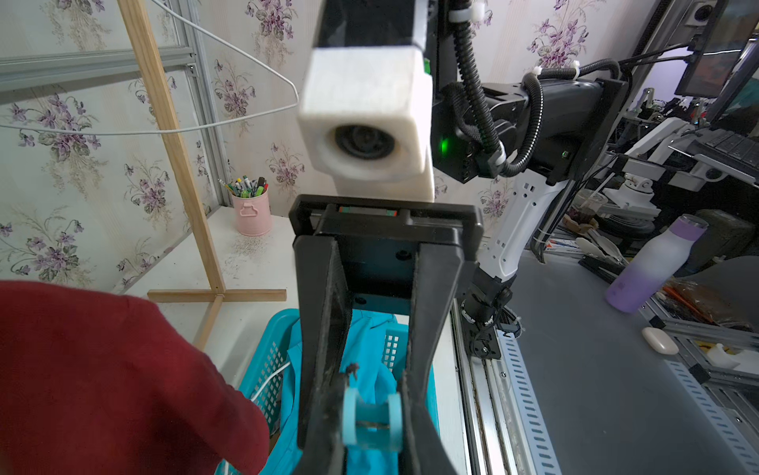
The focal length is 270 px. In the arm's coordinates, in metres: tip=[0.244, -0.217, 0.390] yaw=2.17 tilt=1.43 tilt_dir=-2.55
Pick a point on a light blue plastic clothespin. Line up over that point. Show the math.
Light blue plastic clothespin: at (372, 420)
Where the gripper would land: below the image
Gap right in the image ≈ -0.002 m
Gap up in the image ≈ -0.017 m, after correcting for the viewing angle (in raw pixels, the point is above the landing spot)
Image right, in the arm's axes = (cos(yaw), sin(yaw)) = (cos(2.17), sin(2.17)) = (-0.564, 0.826)
Image up, in the arm's axes = (-sin(yaw), cos(yaw)) = (-0.826, -0.564)
Move = gap right × image right + gap up × image up = -0.002 × (-0.564, 0.826) + (-0.017) × (-0.826, -0.564) = (0.015, 0.008) m
New position = tip + move = (0.244, -0.217) + (0.015, 0.008) = (0.259, -0.209) m
Distance to move = √(0.015² + 0.008²) = 0.017 m
Lined up before the move (within 0.02 m)? 0.017 < 0.02, so yes
